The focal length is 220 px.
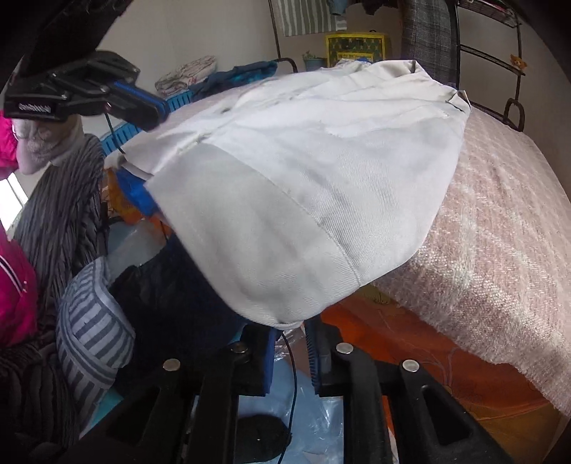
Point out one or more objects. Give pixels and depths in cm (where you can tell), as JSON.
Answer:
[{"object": "jacket", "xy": [321, 186], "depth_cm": 9.9}, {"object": "metal rack", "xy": [500, 64]}]

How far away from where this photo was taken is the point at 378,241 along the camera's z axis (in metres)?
0.092

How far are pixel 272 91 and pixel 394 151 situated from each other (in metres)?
0.197

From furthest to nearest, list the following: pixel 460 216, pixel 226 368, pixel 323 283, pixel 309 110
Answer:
pixel 309 110
pixel 460 216
pixel 323 283
pixel 226 368

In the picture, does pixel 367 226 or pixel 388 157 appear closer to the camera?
pixel 367 226

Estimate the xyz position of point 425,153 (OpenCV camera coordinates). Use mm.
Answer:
(92, -64, 117)

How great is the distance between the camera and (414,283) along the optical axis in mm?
104

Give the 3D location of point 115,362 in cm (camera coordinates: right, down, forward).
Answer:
(-25.4, 16.8, 21.8)

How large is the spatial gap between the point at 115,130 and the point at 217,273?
204.9cm

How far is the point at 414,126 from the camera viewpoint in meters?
0.142

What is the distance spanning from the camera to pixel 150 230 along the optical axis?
617 millimetres

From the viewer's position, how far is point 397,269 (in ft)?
0.351

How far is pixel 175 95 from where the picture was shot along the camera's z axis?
1.570 m

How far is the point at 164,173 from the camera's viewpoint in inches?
4.50

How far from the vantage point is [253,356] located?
0.249 ft

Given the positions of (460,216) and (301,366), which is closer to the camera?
(460,216)

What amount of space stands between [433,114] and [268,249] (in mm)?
220

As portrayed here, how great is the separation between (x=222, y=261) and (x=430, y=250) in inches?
4.04
